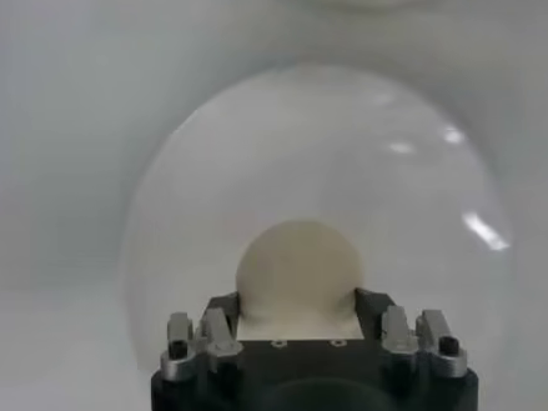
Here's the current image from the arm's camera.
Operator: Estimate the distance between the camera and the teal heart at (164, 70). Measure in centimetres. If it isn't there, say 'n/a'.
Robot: n/a
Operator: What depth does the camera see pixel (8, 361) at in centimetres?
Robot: 28.6 centimeters.
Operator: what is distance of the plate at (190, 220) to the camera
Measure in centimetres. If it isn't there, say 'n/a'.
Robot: 30.1 centimeters.
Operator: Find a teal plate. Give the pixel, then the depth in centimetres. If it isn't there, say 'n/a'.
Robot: n/a
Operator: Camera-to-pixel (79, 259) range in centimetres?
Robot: 29.3 centimeters.
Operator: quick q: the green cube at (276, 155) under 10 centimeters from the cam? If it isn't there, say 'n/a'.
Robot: n/a
